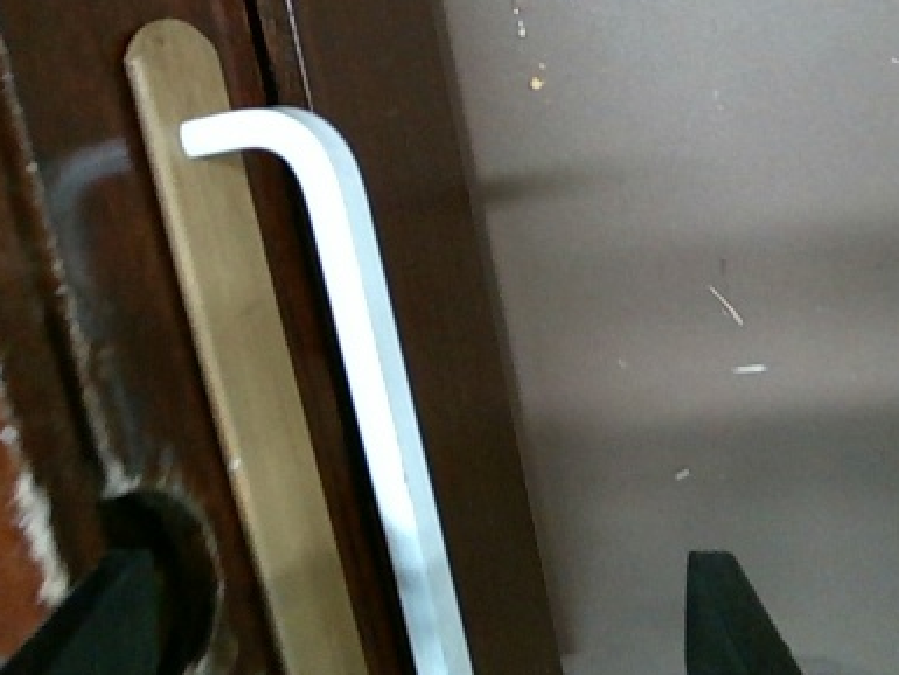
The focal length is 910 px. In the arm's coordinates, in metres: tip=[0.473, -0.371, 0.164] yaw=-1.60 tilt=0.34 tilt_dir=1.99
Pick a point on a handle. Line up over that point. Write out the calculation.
Handle: at (391, 435)
Going straight down, the gripper lands at: (594, 299)
Gap right in the picture ≈ -0.012 m
Gap up in the picture ≈ 0.019 m (measured parallel to the ground, though from here the point appears below the landing spot)
Picture right, in the arm's axes = (cos(yaw), sin(yaw)) = (cos(-1.60), sin(-1.60)) = (-0.029, -1.000)
Picture up, in the arm's axes = (-sin(yaw), cos(yaw)) = (1.000, -0.029)
Move = gap right × picture right + gap up × picture up = -0.012 × (-0.029, -1.000) + 0.019 × (1.000, -0.029) = (0.019, 0.011) m
Goal = tip + move = (0.473, -0.371) + (0.019, 0.011) = (0.492, -0.360) m
Distance to move = √(0.019² + 0.011²) = 0.022 m
Lined up before the move (within 0.02 m)? 0.022 ≥ 0.02, so no
